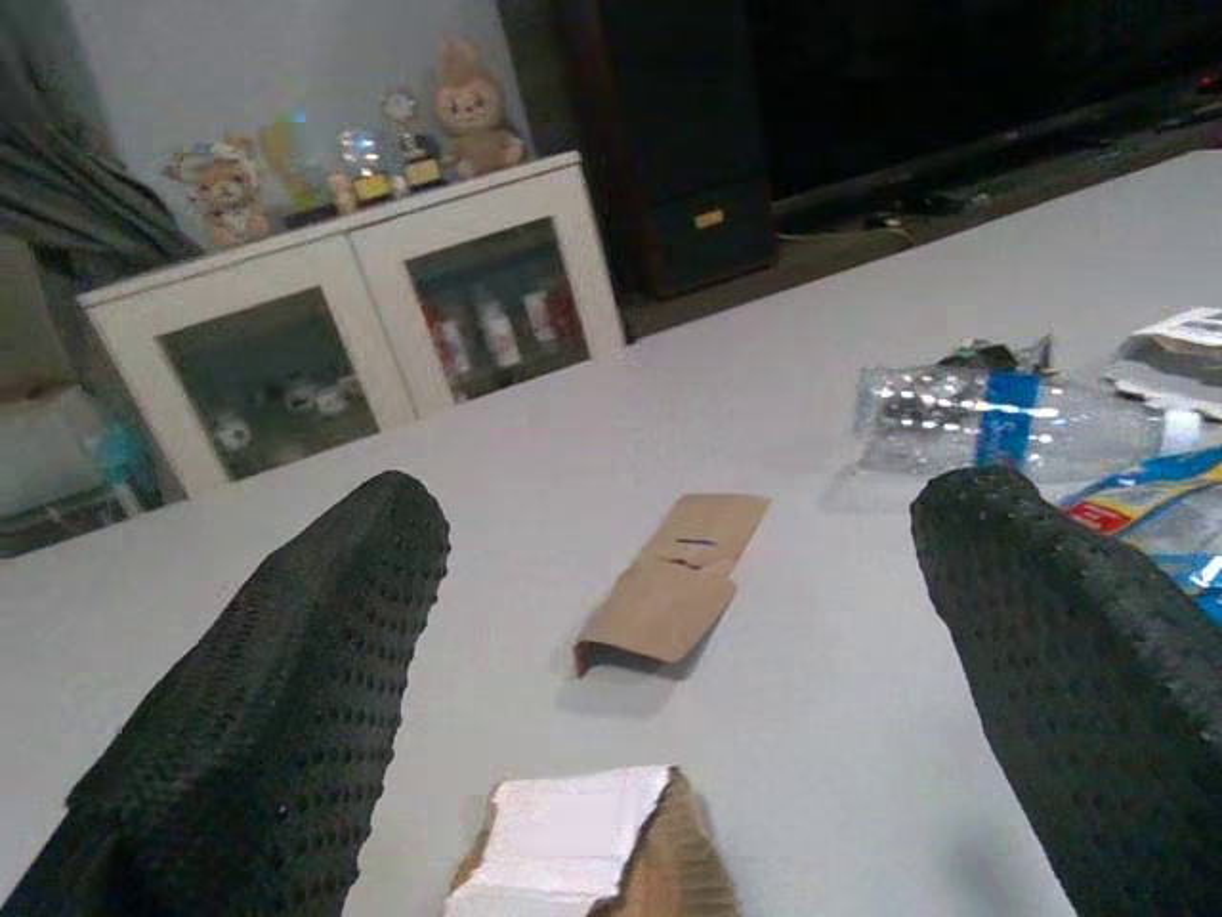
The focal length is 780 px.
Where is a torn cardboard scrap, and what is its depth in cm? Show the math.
Position in the image: (608, 845)
Edges: (476, 841), (711, 841)
Span in pixels = 711 - 476 = 235 px
Actual span ≈ 7.7 cm
Distance from the camera = focal length * actual span / span in pixels = 780 * 7.7 / 235 = 25.6 cm
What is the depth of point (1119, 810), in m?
0.064
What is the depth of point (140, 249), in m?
1.218
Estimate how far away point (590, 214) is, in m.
1.139
